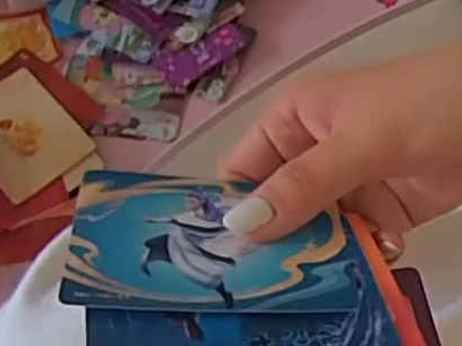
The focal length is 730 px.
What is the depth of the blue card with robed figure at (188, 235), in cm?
22.8
